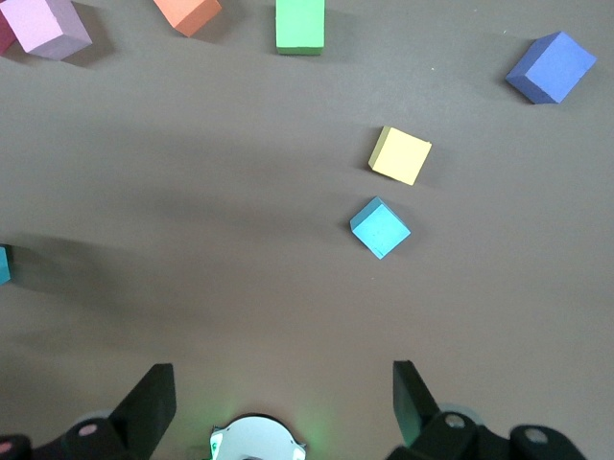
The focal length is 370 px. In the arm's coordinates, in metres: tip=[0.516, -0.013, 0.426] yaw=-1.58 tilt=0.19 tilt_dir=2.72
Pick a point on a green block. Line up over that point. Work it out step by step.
Green block: pixel (299, 19)
Where the gripper would land: (321, 189)
Offset right in the picture: about -0.024 m
Offset up in the picture: about 0.224 m
Picture right, in the arm's axes = (cos(yaw), sin(yaw)) = (cos(-1.58), sin(-1.58)) = (-0.009, -1.000)
Picture up, in the arm's axes = (-sin(yaw), cos(yaw)) = (1.000, -0.009)
Move = offset right * picture right + offset up * picture up = -0.024 * (-0.009, -1.000) + 0.224 * (1.000, -0.009) = (0.224, 0.022) m
New position = tip + move = (0.516, -0.013) + (0.224, 0.022) = (0.740, 0.009) m
Length of the move = sqrt(0.224^2 + 0.022^2) = 0.225 m
Lined up already (within 0.02 m)? 0.225 >= 0.02, so no
